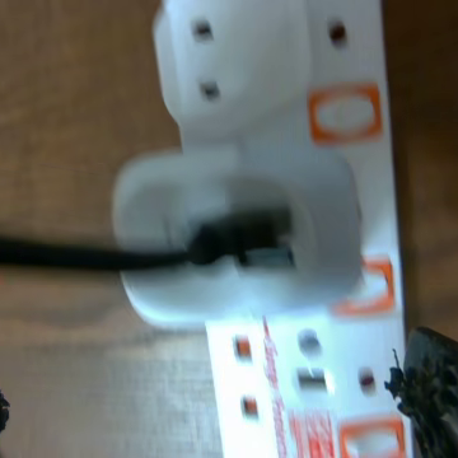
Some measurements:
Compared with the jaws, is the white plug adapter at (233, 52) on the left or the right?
The white plug adapter at (233, 52) is positioned to the gripper's right.
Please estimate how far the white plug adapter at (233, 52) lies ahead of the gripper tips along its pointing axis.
Depth-wise, along the approach, the white plug adapter at (233, 52) lies in front of the fingers by 69 mm.
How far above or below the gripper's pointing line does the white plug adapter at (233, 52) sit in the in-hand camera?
In the wrist camera image, the vertical offset of the white plug adapter at (233, 52) from the gripper's pointing line is 67 mm up.
